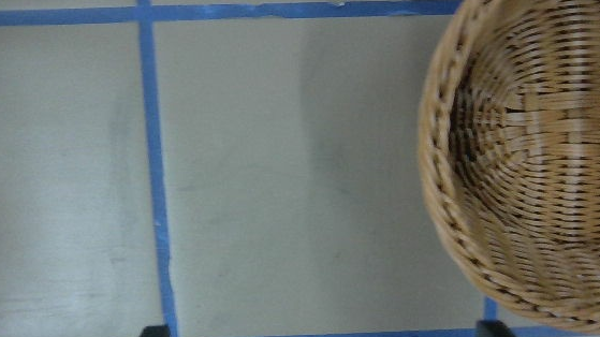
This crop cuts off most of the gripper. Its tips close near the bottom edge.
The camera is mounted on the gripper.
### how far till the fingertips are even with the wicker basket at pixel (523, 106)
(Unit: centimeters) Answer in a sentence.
Depth-wise, along the approach, the wicker basket at pixel (523, 106) lies in front of the fingers by 18.4 cm.

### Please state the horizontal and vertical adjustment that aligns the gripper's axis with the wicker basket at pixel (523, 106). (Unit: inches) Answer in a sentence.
In gripper coordinates, pointing the fingers straight at the wicker basket at pixel (523, 106) calls for a shift of 5.8 in to the right and 2.8 in up.

